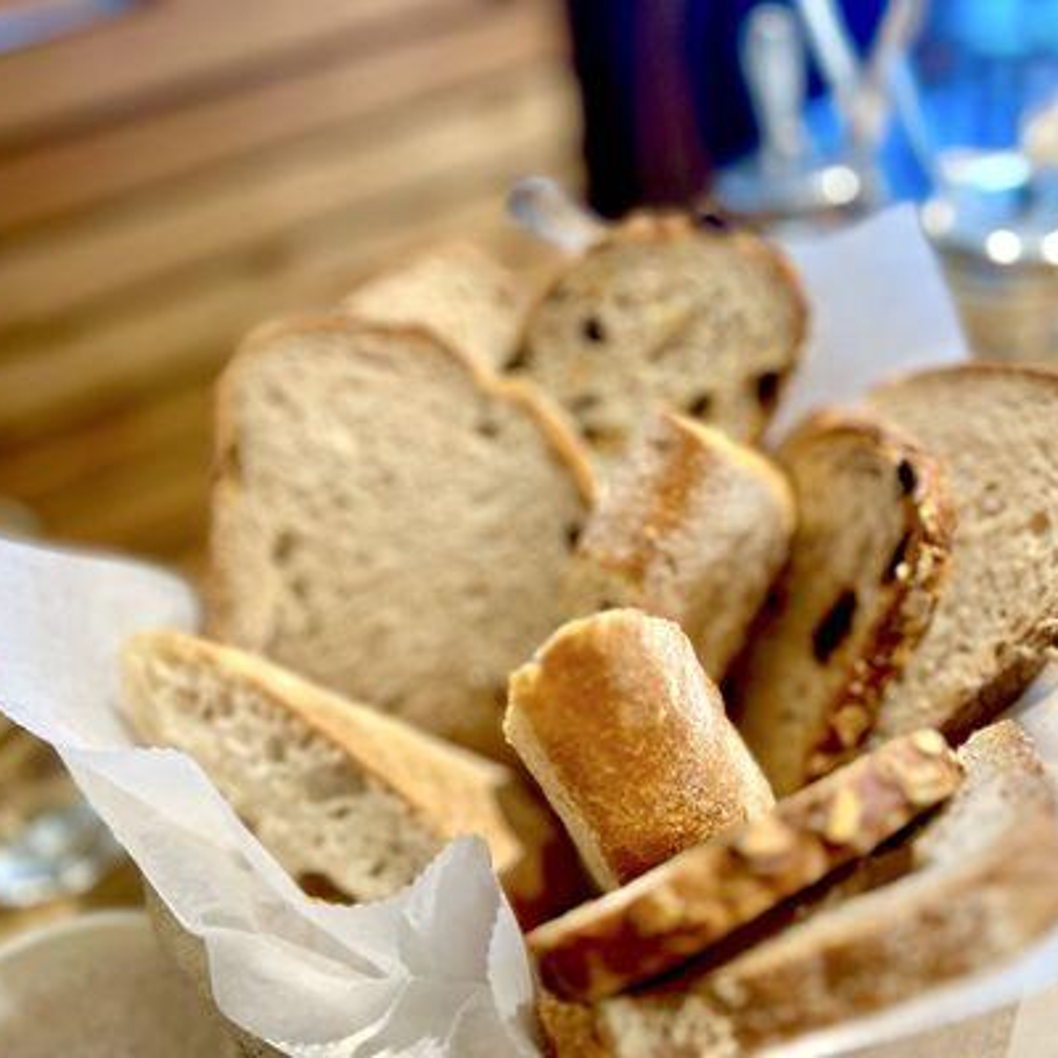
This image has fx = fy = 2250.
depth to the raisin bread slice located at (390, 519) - 0.58 m
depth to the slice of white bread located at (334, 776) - 0.49 m
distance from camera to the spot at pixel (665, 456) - 0.52 m
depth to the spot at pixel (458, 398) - 0.58 m
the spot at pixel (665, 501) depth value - 0.51 m
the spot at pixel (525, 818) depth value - 0.51 m
